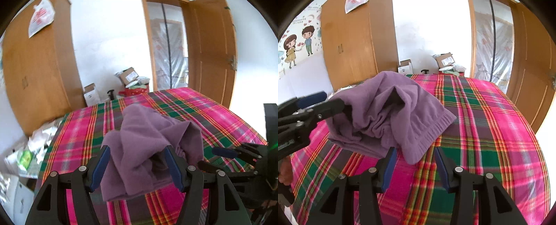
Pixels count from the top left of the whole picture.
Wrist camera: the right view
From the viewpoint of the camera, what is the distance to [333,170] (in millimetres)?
141

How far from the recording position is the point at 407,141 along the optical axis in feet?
0.426

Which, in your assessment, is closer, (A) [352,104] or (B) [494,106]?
(A) [352,104]

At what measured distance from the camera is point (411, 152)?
13.6 centimetres

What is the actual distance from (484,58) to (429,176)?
1.779 m

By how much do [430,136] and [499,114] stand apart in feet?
0.712

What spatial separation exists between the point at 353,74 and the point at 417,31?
91.8 cm

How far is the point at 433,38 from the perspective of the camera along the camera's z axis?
99.1 cm

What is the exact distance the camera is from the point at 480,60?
120.7cm

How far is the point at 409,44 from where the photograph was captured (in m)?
1.106

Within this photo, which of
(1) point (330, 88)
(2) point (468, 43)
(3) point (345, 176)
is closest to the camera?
(3) point (345, 176)

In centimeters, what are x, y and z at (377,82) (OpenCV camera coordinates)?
(-6.4, -6.5, 16.2)

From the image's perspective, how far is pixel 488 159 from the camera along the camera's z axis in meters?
0.143

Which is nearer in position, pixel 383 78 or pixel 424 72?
pixel 383 78

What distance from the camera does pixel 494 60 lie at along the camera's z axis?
3.657 ft

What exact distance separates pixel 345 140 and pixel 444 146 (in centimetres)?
16.9

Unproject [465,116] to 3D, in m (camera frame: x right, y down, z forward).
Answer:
(0.117, -0.013, 0.233)
